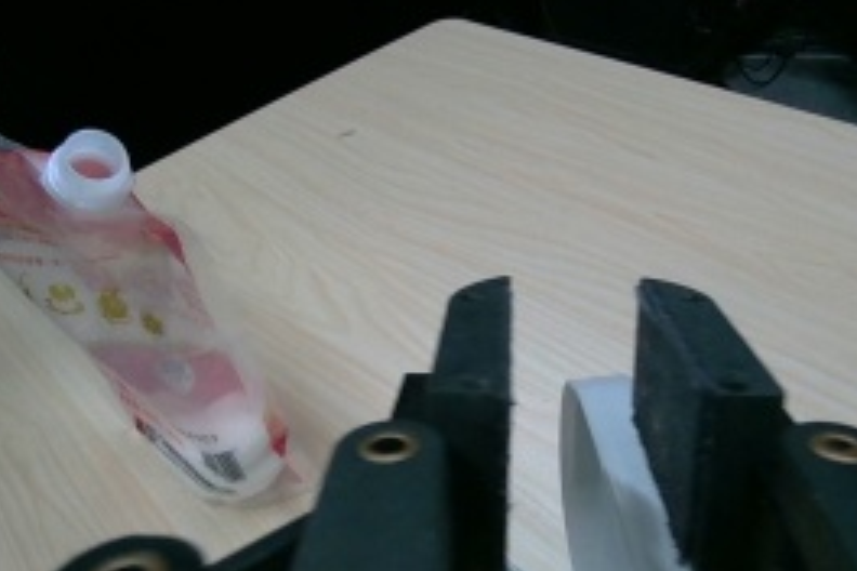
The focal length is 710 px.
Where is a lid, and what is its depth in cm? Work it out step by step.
Pixel: (89, 176)
Opposite edges: (87, 131), (87, 209)
Size in pixels = 209 − 131 = 78 px
Physical size ≈ 2.1 cm
Depth = focal length × physical size / size in pixels = 710 × 2.1 / 78 = 19.1 cm
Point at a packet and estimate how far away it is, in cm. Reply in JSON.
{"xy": [118, 267], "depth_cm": 23.7}
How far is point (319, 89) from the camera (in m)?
0.647
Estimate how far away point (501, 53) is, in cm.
66.2
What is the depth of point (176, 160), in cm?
58.0
